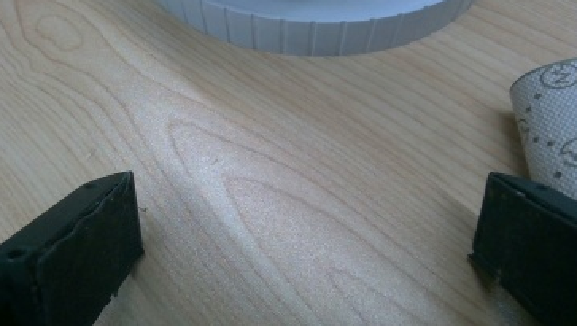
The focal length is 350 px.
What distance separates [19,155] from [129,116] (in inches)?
1.40

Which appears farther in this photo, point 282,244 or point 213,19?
point 213,19

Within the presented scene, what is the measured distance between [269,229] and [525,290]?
60 millimetres

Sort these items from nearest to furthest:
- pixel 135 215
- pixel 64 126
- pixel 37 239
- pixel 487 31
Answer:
pixel 37 239
pixel 135 215
pixel 64 126
pixel 487 31

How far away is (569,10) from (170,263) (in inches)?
6.97

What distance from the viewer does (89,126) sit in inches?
4.39

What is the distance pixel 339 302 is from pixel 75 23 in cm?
14.0

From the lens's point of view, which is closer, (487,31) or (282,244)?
(282,244)

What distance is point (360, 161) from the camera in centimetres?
10.8

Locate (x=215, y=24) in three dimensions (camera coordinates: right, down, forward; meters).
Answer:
(-0.027, -0.051, 0.126)

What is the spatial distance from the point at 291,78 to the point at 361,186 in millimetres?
46

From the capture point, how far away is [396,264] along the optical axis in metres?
0.094

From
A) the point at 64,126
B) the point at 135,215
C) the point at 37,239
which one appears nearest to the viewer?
the point at 37,239

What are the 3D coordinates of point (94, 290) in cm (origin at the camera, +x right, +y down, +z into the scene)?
(-3.7, 2.5, 6.5)

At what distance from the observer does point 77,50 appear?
127 mm

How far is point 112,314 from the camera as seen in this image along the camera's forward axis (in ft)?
0.283

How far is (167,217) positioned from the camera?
0.323 ft

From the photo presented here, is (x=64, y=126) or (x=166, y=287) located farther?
(x=64, y=126)

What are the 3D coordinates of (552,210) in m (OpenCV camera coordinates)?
(0.049, 0.009, 0.066)

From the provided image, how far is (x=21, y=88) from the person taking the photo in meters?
0.118

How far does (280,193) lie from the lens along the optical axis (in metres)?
0.103

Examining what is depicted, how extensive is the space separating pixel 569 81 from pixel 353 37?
63mm

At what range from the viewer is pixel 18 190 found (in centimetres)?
10.1
